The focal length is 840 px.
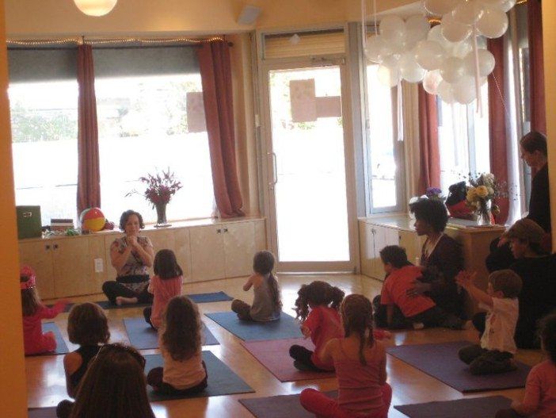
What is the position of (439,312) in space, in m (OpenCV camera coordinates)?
(1.26, 0.80, 6.49)

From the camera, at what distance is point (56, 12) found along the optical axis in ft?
28.5

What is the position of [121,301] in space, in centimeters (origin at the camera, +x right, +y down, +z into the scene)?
(-150, 89, 802)

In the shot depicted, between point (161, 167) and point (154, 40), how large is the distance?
143 centimetres

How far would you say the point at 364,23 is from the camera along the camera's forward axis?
28.0 feet

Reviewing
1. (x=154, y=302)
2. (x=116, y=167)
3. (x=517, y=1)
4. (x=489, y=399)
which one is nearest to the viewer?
(x=489, y=399)

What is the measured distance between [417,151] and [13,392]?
24.1 feet

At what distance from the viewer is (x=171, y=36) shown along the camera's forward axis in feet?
30.7

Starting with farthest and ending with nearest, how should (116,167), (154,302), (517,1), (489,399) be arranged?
(116,167)
(517,1)
(154,302)
(489,399)

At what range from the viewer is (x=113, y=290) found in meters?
8.08

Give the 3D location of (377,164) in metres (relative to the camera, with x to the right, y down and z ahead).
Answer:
(1.11, -0.50, 9.38)

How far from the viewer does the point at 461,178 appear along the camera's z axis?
907cm

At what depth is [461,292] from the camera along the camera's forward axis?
6664 mm

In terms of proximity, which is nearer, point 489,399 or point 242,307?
point 489,399

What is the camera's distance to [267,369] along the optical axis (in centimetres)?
552

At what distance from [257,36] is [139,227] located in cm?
261

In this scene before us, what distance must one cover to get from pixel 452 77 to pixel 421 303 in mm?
1746

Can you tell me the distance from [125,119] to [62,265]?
1903 millimetres

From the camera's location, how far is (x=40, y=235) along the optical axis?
8547 mm

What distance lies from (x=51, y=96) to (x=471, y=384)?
235 inches

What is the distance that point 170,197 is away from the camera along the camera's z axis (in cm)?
916

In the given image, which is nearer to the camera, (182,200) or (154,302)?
(154,302)
